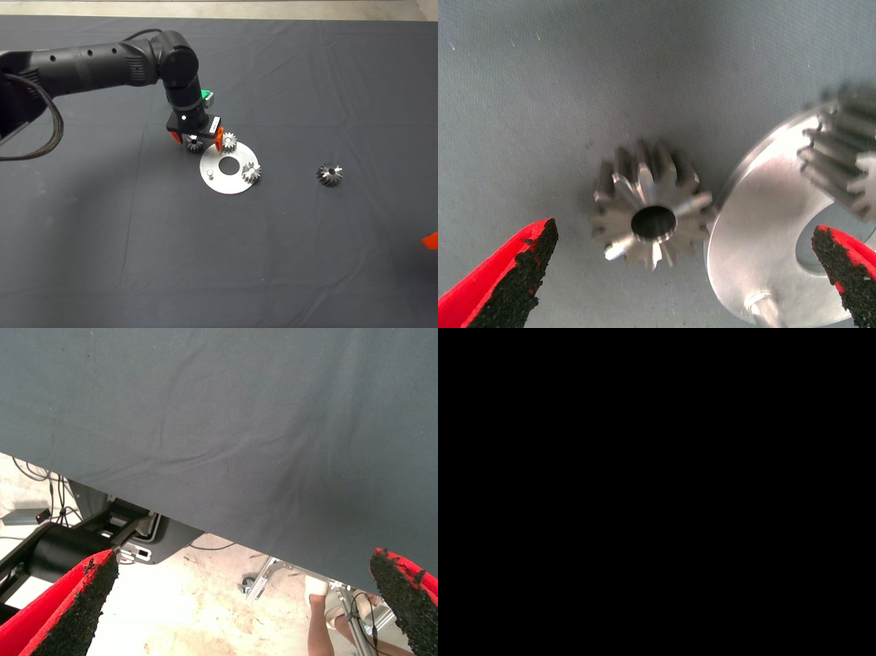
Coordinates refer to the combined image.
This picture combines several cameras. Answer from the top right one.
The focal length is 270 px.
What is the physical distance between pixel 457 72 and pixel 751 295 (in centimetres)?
16.3

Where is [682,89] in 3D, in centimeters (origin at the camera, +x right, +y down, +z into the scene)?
(0.8, -2.9, 9.8)

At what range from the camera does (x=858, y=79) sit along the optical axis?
0.107 meters

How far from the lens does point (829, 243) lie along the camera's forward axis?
89mm

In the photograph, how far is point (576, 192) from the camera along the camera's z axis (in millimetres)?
110

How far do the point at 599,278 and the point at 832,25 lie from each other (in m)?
0.148

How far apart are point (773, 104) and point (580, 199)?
3.45 inches

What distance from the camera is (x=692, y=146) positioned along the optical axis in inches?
4.25

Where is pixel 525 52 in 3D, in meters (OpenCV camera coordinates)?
(-0.044, -0.037, 0.085)

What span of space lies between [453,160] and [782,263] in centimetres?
15.4

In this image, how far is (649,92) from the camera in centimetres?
9.6

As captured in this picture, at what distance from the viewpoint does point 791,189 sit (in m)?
0.116

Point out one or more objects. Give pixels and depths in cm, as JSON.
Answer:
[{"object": "smaller gear", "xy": [651, 217], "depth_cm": 9.7}]

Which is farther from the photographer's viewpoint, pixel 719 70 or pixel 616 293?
pixel 616 293

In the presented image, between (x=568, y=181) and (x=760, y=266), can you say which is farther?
(x=760, y=266)

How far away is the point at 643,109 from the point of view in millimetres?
99

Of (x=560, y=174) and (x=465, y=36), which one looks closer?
(x=465, y=36)

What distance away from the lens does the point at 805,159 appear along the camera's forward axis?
0.354 feet
